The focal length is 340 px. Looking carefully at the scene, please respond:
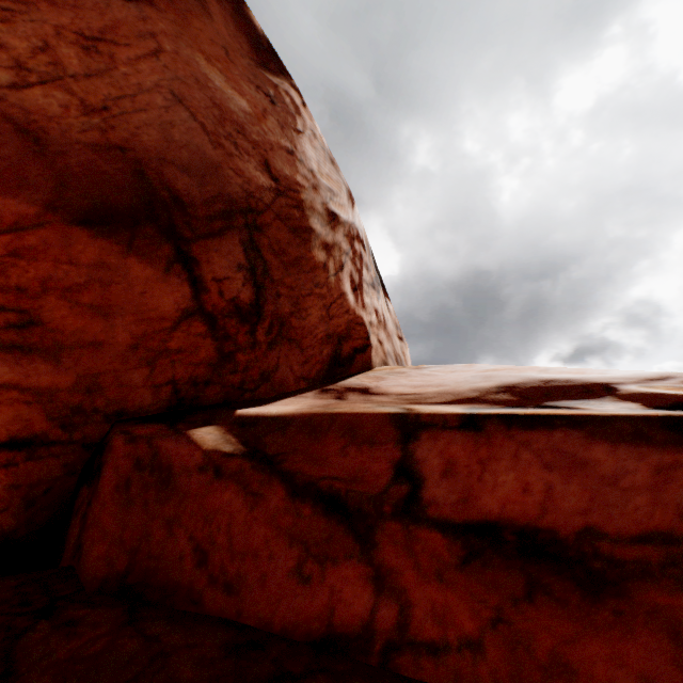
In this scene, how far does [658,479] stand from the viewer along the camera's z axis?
111 inches

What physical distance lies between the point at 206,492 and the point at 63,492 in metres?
2.67

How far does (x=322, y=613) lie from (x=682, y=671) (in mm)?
2415

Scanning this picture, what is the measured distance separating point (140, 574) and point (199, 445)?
1.32 metres

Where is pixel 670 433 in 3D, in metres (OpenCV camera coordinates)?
(2.91, 0.82, 3.02)

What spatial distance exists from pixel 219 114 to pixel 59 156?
2.48 m

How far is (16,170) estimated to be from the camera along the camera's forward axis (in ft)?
13.8

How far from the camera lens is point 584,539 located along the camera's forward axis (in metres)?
2.72

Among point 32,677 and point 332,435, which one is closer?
point 32,677

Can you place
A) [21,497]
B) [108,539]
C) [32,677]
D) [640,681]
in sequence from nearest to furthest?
[640,681] < [32,677] < [108,539] < [21,497]

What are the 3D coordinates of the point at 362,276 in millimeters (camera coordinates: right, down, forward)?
(516, -1601, 8469)

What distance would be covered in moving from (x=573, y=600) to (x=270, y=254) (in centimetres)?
558

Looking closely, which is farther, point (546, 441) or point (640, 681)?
point (546, 441)

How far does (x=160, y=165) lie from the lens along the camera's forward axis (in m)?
4.94

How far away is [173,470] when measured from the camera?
391cm

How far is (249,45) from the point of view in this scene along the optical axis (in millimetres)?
7293

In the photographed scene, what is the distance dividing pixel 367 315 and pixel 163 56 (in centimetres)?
595

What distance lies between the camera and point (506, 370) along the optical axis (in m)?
6.12

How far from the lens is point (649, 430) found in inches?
122

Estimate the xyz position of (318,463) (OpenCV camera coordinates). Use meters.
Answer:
(-0.26, 1.41, 3.94)

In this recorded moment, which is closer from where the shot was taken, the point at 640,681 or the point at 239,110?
the point at 640,681

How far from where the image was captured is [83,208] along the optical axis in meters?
4.41

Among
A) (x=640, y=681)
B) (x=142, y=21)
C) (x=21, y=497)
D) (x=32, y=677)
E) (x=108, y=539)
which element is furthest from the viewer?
(x=142, y=21)
